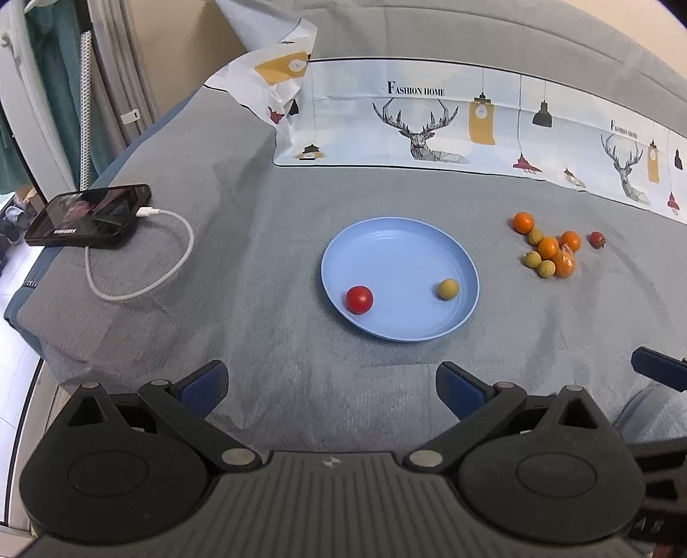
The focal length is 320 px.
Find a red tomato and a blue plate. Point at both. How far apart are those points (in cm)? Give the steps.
Red tomato: pixel (359, 297), depth ≈ 35.9 cm
Blue plate: pixel (399, 258), depth ≈ 42.1 cm
Gap in the image plane ≈ 7.7 cm
Depth gap = 42.1 − 35.9 = 6.2 cm
Straight-line distance = √(gap in the image plane² + depth gap²) = √(7.7² + 6.2²) = 9.9 cm
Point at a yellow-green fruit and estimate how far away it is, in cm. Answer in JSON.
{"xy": [447, 289], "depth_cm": 37.2}
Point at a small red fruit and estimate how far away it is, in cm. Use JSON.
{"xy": [597, 239], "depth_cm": 43.4}
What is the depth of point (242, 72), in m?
0.481
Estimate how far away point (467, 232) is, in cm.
46.2
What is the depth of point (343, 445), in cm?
28.2
